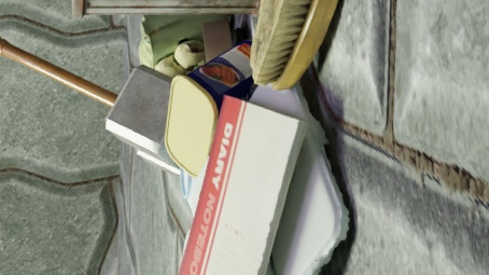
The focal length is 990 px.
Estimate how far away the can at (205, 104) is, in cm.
94.5
